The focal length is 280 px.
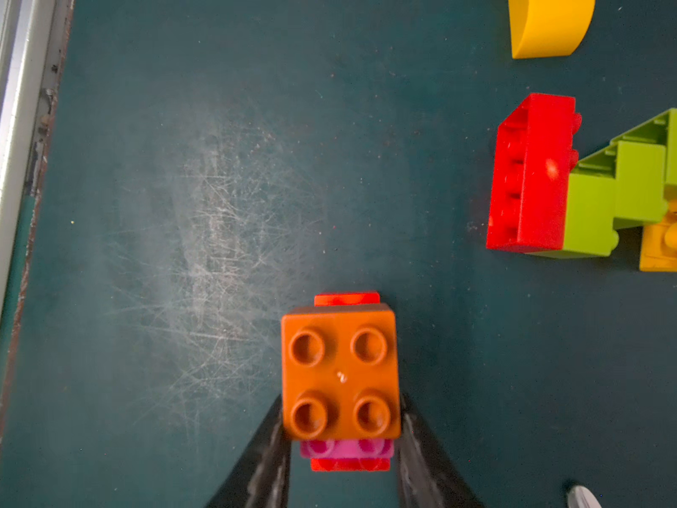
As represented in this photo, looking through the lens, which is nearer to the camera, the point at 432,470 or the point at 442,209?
the point at 432,470

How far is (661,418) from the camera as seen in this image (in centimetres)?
14.7

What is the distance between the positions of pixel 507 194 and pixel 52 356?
10.37 inches

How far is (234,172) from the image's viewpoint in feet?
0.540

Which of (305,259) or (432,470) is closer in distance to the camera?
(432,470)

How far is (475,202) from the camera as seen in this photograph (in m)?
0.158

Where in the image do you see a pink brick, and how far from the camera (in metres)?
(345, 448), 0.089 metres

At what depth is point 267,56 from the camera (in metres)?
0.169

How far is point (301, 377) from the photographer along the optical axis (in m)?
0.079

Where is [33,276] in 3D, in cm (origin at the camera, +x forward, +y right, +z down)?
(16.6, -18.1, 1.2)

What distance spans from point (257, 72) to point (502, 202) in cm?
15.4

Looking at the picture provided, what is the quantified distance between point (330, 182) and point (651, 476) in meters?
0.215

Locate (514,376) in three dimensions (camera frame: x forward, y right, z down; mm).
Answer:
(151, 92, 60)

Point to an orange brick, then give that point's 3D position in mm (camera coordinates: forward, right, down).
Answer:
(340, 373), at (79, 1, 31)

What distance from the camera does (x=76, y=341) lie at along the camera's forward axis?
6.39 inches

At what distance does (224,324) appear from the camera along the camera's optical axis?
0.159m

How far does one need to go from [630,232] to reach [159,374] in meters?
0.266

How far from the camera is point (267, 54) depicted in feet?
0.554

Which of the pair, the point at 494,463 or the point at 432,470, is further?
the point at 494,463
